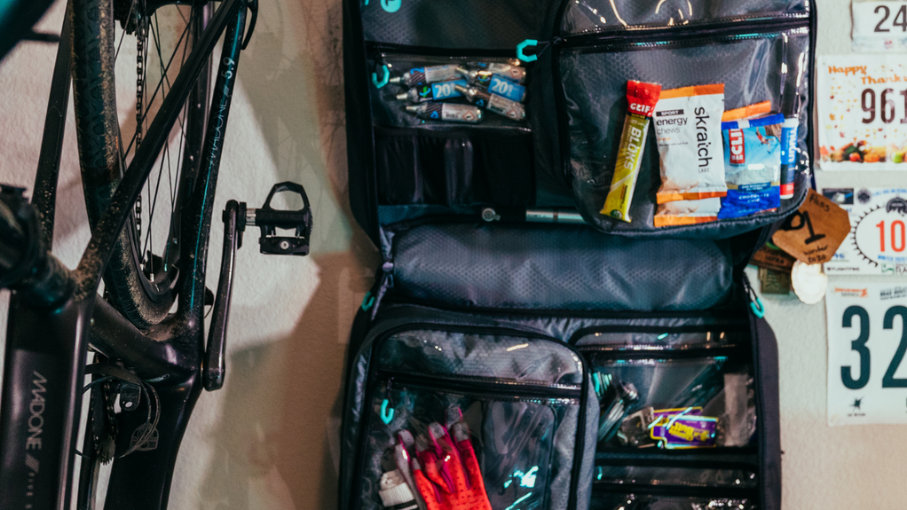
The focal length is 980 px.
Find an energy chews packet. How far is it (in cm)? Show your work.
Location: (631, 147)
Endpoints: (615, 217), (645, 82)
Span in the image = sqrt((645 - 615)^2 + (217 - 82)^2) = 138 px
True span: about 15.5 cm
Distance = focal length * true span / span in the image = 980 * 15.5 / 138 = 110.1 cm
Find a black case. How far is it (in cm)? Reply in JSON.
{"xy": [564, 264], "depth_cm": 121.1}
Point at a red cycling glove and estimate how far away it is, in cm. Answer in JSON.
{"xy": [459, 505], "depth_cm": 113.0}
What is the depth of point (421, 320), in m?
1.17
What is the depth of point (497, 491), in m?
1.15
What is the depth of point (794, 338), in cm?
126.6
